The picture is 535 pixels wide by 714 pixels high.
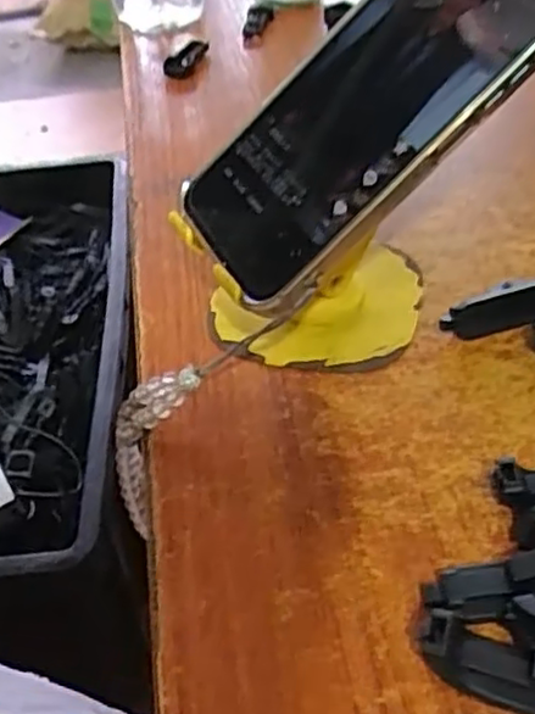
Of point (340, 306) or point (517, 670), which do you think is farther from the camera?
point (340, 306)

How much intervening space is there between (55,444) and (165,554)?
501 millimetres

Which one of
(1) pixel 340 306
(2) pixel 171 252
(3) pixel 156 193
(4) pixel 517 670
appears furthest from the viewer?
(3) pixel 156 193

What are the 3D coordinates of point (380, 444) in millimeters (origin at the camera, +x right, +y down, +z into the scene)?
(42, 33, 305)

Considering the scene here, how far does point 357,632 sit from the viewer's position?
0.253m

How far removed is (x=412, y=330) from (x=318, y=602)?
131 millimetres

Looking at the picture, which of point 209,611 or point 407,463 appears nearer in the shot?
point 209,611

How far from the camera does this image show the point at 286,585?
0.265 meters

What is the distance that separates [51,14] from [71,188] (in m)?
1.206

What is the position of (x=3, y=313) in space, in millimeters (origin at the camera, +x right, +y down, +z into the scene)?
(-292, -48, 898)

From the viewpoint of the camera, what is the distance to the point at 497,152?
1.448 ft

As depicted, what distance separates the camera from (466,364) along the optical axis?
33.4 cm

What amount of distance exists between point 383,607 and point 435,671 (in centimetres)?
2.6

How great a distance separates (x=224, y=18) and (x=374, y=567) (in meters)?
0.472

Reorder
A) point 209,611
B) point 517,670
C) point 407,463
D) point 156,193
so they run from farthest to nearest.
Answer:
point 156,193, point 407,463, point 209,611, point 517,670

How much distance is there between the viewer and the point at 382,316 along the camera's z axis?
0.351 meters

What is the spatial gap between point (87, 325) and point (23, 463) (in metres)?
0.197

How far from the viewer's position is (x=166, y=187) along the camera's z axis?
43.1 centimetres

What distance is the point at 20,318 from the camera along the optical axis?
891 millimetres

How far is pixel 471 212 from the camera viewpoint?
406 millimetres

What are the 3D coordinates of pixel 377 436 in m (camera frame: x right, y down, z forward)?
(0.041, 0.030, 0.307)

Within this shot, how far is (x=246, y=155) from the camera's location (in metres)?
0.323
